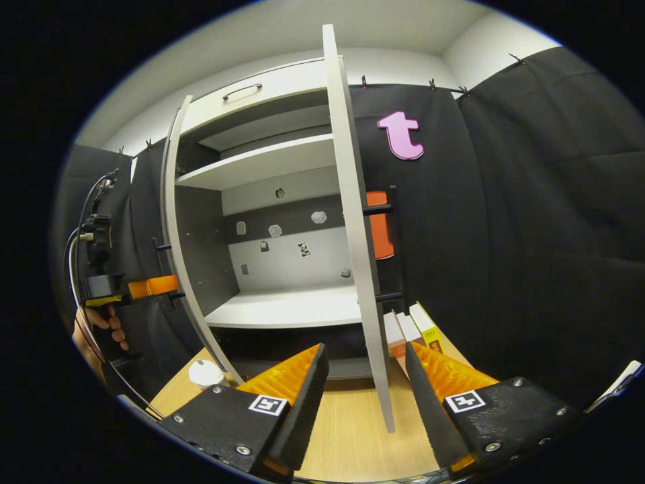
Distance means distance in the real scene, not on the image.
Can you estimate how far the spot at (242, 216) is from the spot at (533, 195)? Roughly is fine. Reply in plain English. The direct distance between the spot at (533, 195) and the spot at (242, 216) works out to 110 centimetres.
Which is closest to the camera between the spot at (463, 296) and the spot at (409, 329)? Reply in plain English. Of the spot at (463, 296) and the spot at (409, 329), the shallower in depth is the spot at (409, 329).
Verify: the spot at (472, 145) has smaller depth from the camera than the spot at (533, 195). (Y/N) N
the depth at the spot at (421, 203)? Roughly is fine. Reply in plain English. In this image, the depth of the spot at (421, 203) is roughly 81 centimetres.
Tell me the distance from the viewpoint to the spot at (242, 216). Roughly is fine. Reply in plain English. The spot at (242, 216) is at a depth of 73 centimetres.
If you stretched a string from the spot at (421, 203) straight to the spot at (409, 329), how long would it be? Roughly is fine. Reply in plain English. As the crow flies, the spot at (421, 203) to the spot at (409, 329) is 60 centimetres.
Looking at this photo, what's the depth of the spot at (441, 251)? Roughly is fine. Reply in plain English. The distance from the camera to the spot at (441, 251) is 80 centimetres.
